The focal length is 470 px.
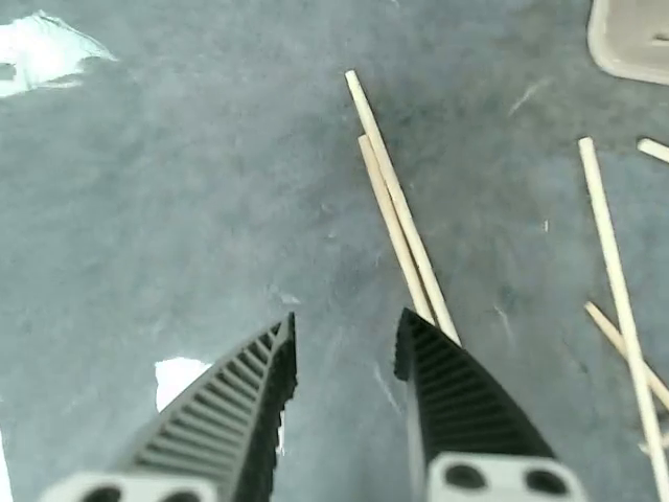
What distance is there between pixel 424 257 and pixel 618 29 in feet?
0.41

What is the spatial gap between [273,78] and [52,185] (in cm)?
11.2

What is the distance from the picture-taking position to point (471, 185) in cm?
21.9

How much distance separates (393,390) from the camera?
22.5 centimetres

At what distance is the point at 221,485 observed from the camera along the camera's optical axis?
75mm

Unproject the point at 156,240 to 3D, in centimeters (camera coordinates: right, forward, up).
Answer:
(-8.1, 21.8, 0.6)

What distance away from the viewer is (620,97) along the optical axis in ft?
0.71

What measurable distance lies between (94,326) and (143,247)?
44 millimetres

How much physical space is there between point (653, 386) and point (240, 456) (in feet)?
0.74

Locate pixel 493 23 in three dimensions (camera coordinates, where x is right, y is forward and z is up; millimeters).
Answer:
(73, 213, 103)

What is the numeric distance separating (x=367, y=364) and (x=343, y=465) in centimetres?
5.1

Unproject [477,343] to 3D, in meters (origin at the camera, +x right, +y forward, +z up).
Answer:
(0.069, 0.225, -0.043)

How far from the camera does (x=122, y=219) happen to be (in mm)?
218

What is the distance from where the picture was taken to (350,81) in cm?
21.4

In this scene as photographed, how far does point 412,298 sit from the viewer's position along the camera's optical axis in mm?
222

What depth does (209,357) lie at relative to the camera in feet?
0.73

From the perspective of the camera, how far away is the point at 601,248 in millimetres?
222

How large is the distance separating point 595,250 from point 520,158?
0.184 feet
